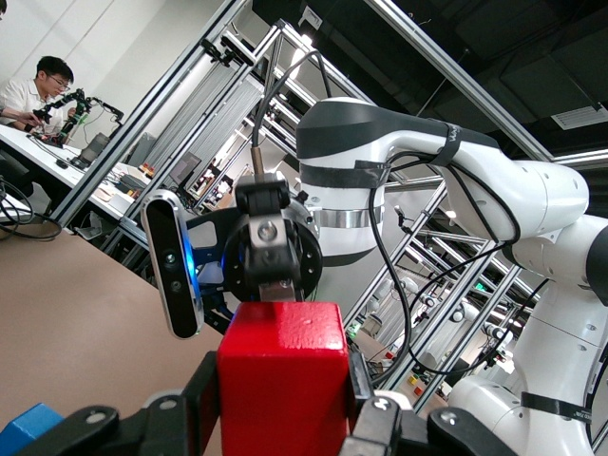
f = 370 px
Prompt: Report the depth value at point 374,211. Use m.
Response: approx. 0.395 m

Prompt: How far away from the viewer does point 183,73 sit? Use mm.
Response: approx. 1126 mm

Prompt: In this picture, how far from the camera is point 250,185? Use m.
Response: approx. 0.177 m

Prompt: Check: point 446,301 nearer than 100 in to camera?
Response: yes

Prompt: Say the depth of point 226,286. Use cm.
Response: approx. 23.1 cm

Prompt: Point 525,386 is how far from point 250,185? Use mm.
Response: approx. 601 mm

